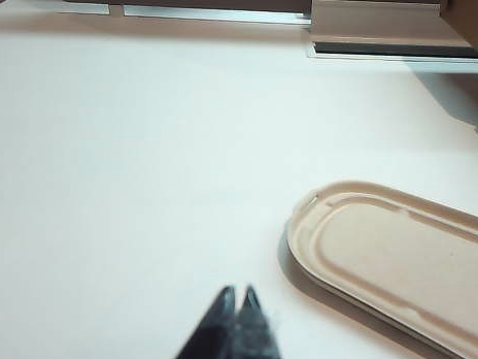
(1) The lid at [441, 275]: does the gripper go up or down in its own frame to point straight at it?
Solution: Down.
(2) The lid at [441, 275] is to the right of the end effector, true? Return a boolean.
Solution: True
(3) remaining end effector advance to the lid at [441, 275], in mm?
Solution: 154 millimetres.
